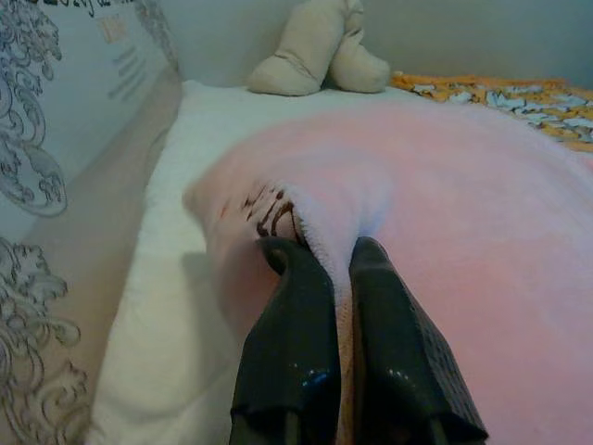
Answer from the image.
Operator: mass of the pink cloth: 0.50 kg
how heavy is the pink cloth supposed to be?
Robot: 0.50 kg
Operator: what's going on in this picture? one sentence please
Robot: a gripper with two dark fingers is pinching a fold of soft pink fabric on a white padded surface, with a beige stuffed-looking object and some orange patterned cloth behind it.
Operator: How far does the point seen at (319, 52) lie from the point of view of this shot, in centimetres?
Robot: around 114.2 centimeters
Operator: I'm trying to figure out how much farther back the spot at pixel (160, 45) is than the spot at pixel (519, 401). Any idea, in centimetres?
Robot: around 93.5 centimeters
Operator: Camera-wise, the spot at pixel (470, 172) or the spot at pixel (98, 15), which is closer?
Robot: the spot at pixel (470, 172)
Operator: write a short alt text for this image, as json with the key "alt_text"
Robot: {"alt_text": "two black gripper fingers holding a fold of fuzzy pink cloth on a white padded surface"}
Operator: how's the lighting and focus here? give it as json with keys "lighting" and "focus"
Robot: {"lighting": "dim and fairly soft", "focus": "a bit soft and blurry overall"}
